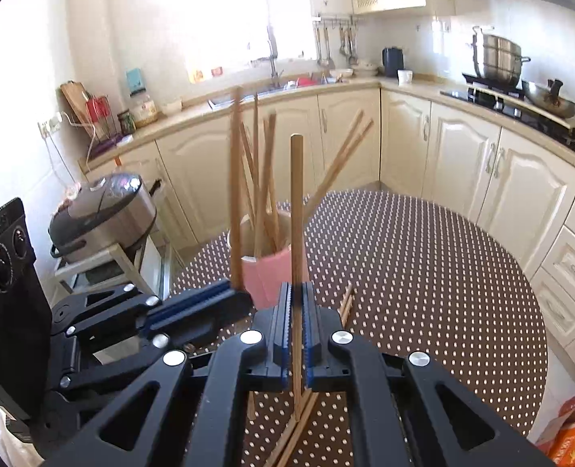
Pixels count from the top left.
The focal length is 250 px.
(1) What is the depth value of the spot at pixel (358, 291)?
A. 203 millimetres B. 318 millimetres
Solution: B
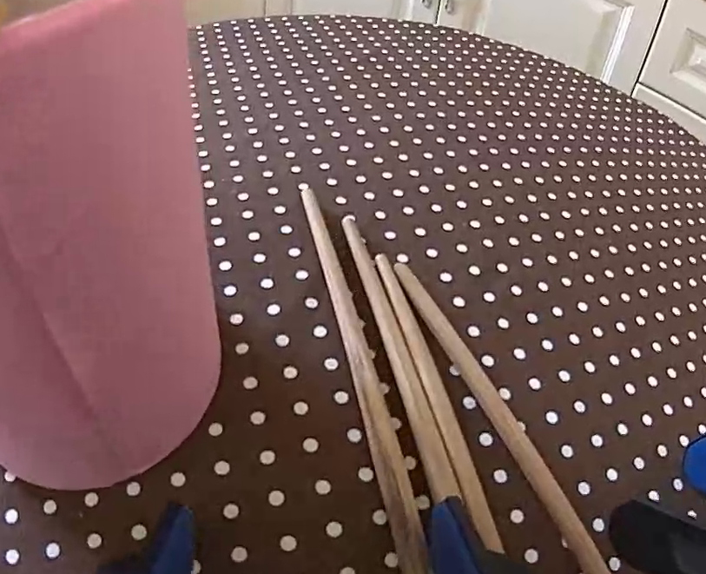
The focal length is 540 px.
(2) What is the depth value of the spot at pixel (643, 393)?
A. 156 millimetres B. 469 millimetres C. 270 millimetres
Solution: A
